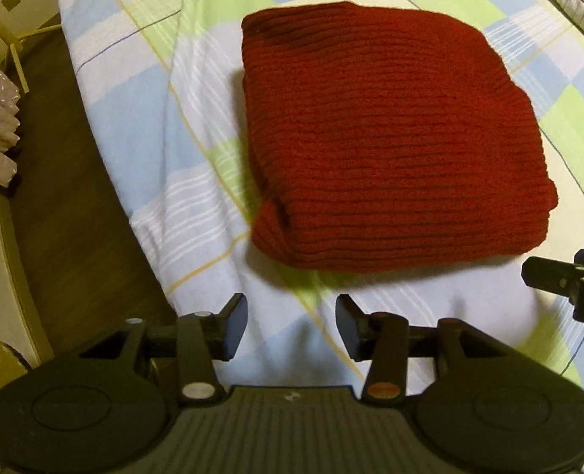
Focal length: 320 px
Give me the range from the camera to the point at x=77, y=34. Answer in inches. ~11.3 inches
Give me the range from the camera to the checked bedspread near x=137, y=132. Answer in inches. ~10.1 inches
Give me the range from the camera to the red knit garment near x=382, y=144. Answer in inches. ~7.7 inches
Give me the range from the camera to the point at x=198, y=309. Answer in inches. ~8.8 inches
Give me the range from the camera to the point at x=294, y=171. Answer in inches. ~7.6 inches
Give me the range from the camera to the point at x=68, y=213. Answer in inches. ~32.6 inches
